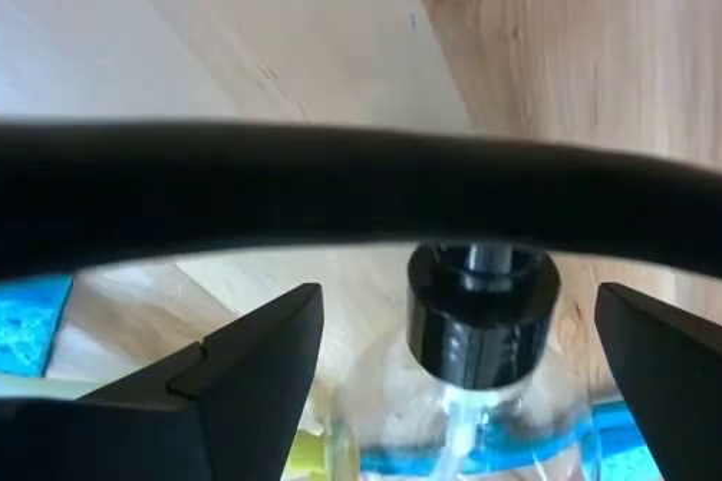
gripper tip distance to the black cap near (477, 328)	24 millimetres
